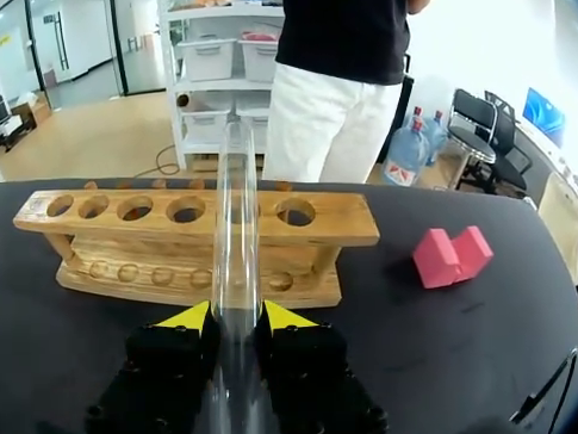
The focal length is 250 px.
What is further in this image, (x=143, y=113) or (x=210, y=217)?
(x=143, y=113)

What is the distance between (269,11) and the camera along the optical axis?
3.029 ft

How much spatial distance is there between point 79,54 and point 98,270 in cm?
438.8

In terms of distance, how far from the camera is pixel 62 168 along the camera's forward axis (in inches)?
56.08

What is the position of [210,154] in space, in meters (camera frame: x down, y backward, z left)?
(-0.422, -1.592, 0.518)

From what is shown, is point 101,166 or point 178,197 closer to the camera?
point 178,197

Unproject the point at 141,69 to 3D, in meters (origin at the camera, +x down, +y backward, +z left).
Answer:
(-1.938, -2.434, 1.825)

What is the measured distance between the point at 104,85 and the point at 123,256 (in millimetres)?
4063

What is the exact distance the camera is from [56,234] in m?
0.124

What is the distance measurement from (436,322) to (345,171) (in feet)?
2.101

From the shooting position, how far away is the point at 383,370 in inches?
6.10

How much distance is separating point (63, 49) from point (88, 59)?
0.539 meters

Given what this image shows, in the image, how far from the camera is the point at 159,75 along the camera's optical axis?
2553 millimetres

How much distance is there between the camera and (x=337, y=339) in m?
0.075

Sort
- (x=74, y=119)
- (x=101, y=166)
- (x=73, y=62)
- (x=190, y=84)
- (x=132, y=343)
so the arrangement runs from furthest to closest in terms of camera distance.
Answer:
1. (x=73, y=62)
2. (x=74, y=119)
3. (x=101, y=166)
4. (x=190, y=84)
5. (x=132, y=343)

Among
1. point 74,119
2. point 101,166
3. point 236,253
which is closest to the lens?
point 236,253

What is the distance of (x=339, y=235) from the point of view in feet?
0.419

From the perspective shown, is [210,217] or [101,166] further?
[101,166]

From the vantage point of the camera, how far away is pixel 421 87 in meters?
1.676

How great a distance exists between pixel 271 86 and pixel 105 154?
4.788ft

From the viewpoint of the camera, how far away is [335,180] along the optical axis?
81.2 cm

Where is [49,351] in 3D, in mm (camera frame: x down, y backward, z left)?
(112, -108, 181)

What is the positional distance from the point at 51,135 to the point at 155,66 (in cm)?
158.1
